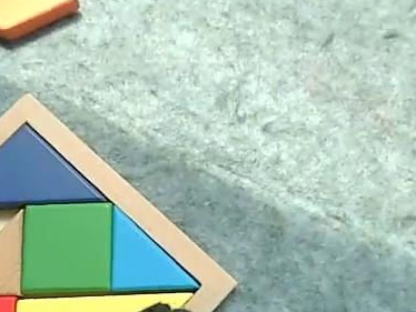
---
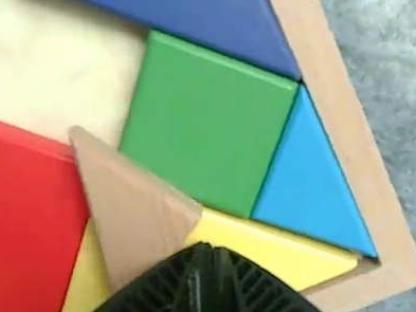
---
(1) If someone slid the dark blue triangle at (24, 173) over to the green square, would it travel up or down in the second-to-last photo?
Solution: down
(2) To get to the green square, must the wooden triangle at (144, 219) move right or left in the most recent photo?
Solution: right
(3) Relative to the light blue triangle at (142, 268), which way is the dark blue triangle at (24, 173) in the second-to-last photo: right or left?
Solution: left
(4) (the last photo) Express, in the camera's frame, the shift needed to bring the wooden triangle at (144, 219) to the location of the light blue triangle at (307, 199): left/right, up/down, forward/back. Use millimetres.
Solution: right 39, up 4, forward 5
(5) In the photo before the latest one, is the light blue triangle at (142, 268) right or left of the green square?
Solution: right
